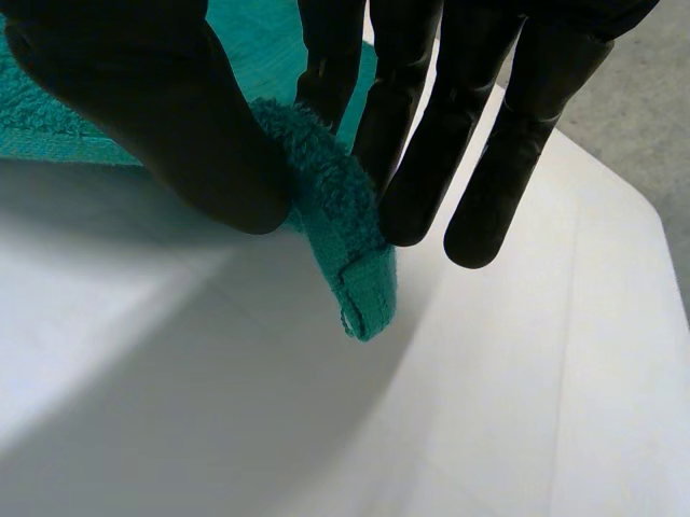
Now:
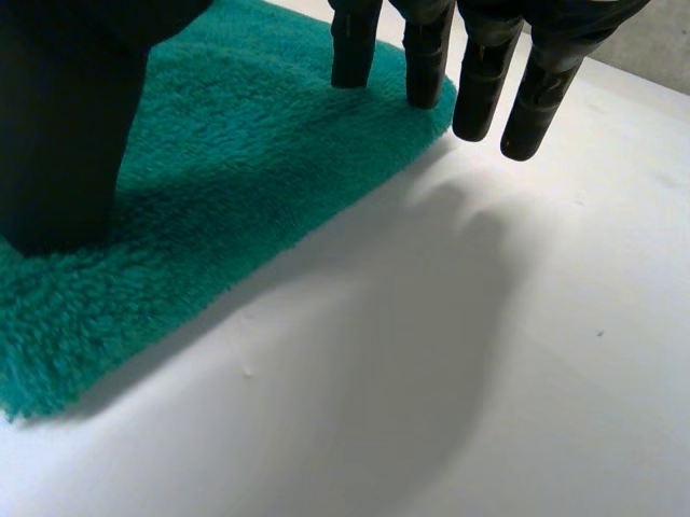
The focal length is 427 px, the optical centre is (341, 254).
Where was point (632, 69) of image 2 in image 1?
out of view
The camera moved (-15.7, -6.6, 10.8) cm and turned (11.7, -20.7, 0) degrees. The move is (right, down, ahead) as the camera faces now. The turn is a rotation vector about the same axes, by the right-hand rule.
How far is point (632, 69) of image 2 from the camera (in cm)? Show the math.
Same point in image 1: out of view, so can't triangulate
Depth: about 52.4 cm
